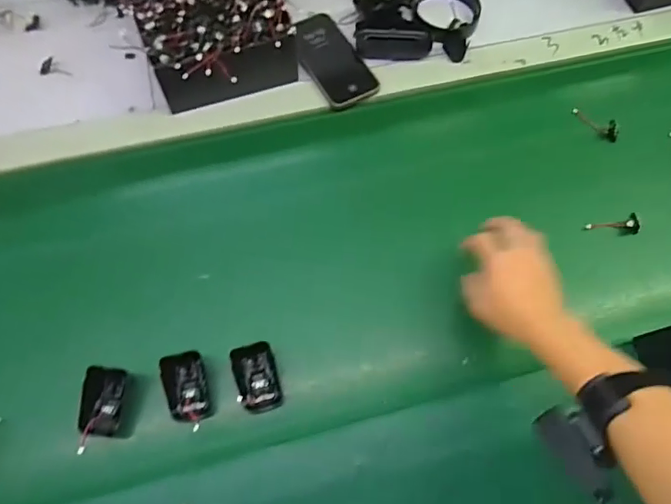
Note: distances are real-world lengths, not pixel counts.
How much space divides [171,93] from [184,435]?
1.306ft

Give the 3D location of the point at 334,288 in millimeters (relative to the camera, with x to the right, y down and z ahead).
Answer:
(-1, 65, 904)

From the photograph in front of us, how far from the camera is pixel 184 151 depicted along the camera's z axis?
76.0 cm

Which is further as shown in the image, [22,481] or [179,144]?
[179,144]

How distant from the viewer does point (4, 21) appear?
738 mm

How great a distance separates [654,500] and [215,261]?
0.661m

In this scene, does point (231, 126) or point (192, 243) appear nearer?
point (231, 126)

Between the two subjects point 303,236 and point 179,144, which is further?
point 303,236

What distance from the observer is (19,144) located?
686 mm

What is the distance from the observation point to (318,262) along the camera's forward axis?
0.899 meters

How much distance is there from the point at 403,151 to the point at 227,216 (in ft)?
1.054

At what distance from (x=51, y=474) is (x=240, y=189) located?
46.2 cm

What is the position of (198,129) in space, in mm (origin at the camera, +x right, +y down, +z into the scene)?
(-190, -170, 713)

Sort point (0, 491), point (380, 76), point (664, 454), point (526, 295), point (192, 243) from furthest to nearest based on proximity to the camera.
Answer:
point (192, 243)
point (380, 76)
point (0, 491)
point (526, 295)
point (664, 454)

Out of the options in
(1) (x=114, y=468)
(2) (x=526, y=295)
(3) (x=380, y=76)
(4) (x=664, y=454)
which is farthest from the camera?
(3) (x=380, y=76)

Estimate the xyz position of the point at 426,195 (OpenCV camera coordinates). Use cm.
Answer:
(16.2, -10.1, 90.5)

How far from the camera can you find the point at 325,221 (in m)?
0.894

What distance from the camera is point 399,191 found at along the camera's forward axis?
2.975ft

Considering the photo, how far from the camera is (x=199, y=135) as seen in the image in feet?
2.363

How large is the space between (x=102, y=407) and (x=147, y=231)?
322 mm

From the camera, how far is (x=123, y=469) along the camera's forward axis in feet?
2.092

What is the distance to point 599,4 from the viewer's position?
0.803 m

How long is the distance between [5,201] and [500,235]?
0.630 m
